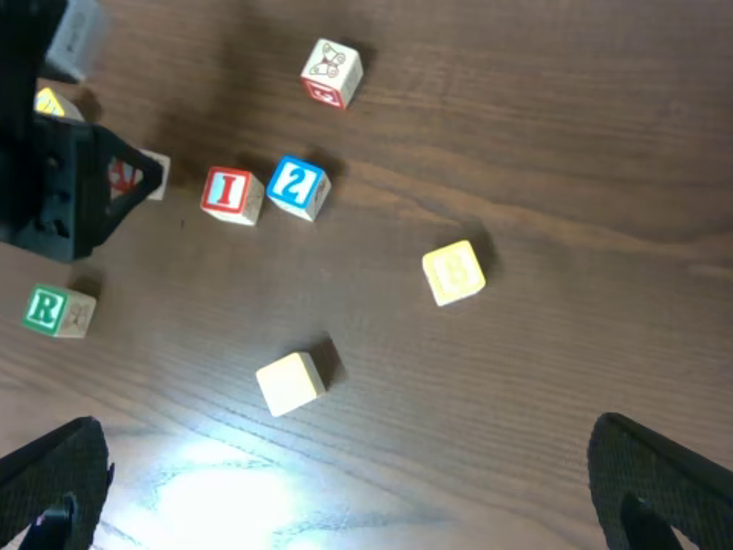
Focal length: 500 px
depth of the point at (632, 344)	30.8 centimetres
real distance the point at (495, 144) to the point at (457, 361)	14.7 centimetres
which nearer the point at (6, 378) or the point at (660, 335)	the point at (660, 335)
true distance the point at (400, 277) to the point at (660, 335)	16.0 centimetres
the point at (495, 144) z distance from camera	33.7 centimetres
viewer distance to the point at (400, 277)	33.1 centimetres
